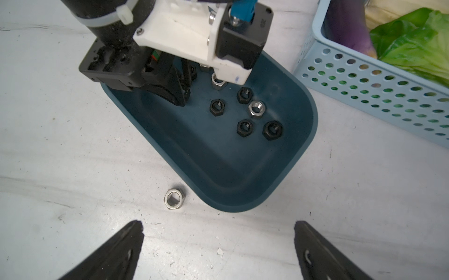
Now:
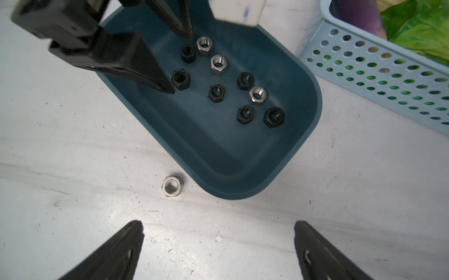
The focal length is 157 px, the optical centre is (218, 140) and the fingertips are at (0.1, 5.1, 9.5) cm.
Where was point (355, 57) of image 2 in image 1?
[348, 73]
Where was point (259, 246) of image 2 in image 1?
[260, 258]
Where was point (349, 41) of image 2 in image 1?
[341, 59]
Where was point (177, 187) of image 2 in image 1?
[179, 199]
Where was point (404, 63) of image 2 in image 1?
[394, 79]
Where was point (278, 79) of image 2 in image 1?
[276, 94]
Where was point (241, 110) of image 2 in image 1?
[241, 123]
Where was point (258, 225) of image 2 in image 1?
[259, 238]
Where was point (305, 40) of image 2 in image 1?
[300, 57]
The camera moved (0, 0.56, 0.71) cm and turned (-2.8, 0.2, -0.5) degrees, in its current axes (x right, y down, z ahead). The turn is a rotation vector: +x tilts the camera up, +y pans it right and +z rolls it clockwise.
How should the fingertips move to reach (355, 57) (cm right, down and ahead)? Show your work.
In image 1: (348, 73)
Lens distortion: small
With the camera's turn undone = (348, 73) rotated by (2.8, -0.2, 0.5) degrees = (351, 65)
Disparity in y = 65 - 57 = 8 px, too small to triangulate
Depth by eye ≈ 18.9 cm
Right of the camera ≈ 16.5 cm
Down from the camera ≈ -9.4 cm
From the fingertips = (right, down, depth) - fingertips = (16.5, -9.4, 18.9) - (0.1, 5.1, 9.5) = (16.4, -14.5, 9.4) cm
Between the fingers? no
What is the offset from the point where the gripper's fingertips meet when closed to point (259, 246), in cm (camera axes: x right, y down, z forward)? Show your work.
In image 1: (260, 258)
Lens distortion: small
With the camera's turn undone = (260, 258) rotated by (2.8, -0.2, 0.5) degrees = (257, 247)
Disparity in x = 257 - 259 = -2 px, too small to triangulate
Depth by eye ≈ 19.8 cm
Right of the camera ≈ 5.1 cm
Down from the camera ≈ 12.4 cm
From the fingertips = (right, down, depth) - fingertips = (5.1, 12.4, 19.8) - (0.1, 5.1, 9.5) = (5.0, 7.3, 10.3) cm
Between the fingers? no
